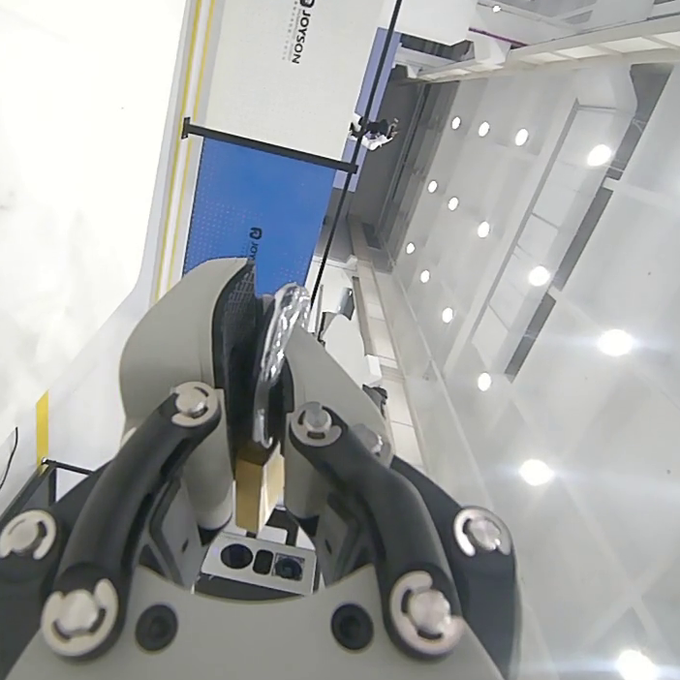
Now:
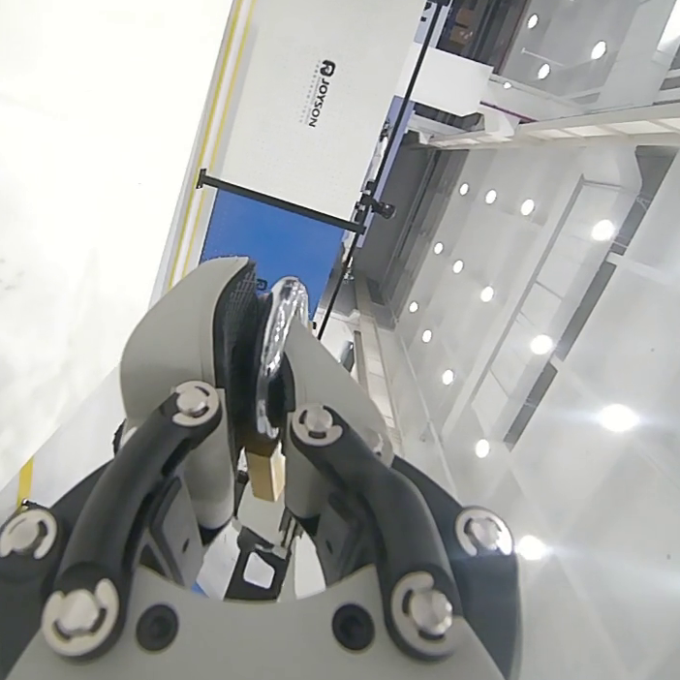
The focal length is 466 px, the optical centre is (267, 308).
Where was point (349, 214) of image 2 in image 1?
[339, 154]
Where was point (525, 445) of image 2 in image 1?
[526, 375]
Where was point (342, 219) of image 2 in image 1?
[333, 159]
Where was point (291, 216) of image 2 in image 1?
[280, 160]
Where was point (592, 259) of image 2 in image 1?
[588, 186]
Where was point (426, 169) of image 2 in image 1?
[416, 104]
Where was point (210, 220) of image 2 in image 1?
[199, 170]
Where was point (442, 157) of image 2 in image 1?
[432, 90]
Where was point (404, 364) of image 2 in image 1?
[403, 306]
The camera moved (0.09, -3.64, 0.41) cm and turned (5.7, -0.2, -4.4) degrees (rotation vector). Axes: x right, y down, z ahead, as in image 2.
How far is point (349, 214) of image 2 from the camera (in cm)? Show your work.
Same point in image 1: (339, 154)
Lens distortion: small
Corrected for the turn = (339, 154) rotated by (-5.7, 0.2, 4.4) degrees = (348, 210)
Shift in y = 210 - 214 = -4 px, too small to triangulate
Estimated depth ≈ 315.6 cm
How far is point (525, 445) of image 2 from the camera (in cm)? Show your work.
Same point in image 1: (526, 375)
Lens distortion: small
Corrected for the turn = (526, 375) rotated by (-5.7, 0.2, 4.4) degrees = (526, 444)
Shift in x = 526 - 525 = 1 px, too small to triangulate
Estimated depth ≈ 821.5 cm
